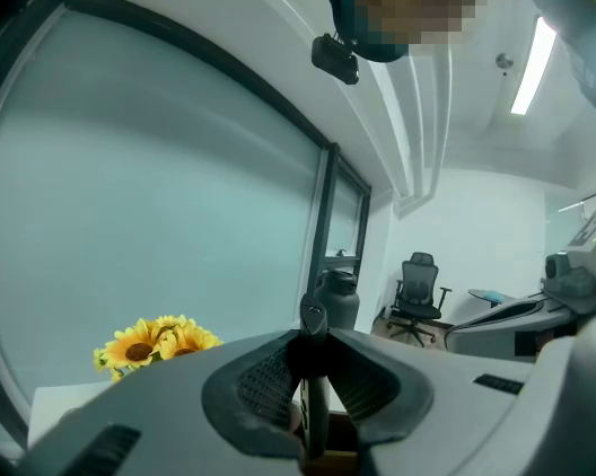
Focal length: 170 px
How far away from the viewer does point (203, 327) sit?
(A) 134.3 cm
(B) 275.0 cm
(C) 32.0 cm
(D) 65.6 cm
D
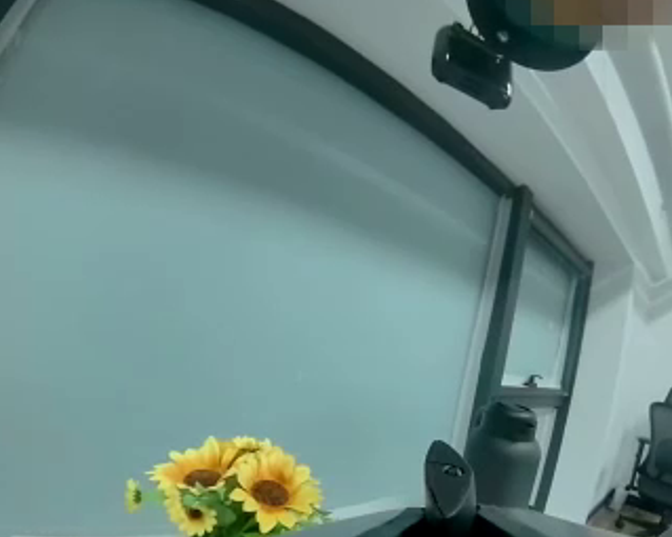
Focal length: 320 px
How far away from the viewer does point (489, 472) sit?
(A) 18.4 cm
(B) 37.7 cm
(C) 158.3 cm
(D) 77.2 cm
B
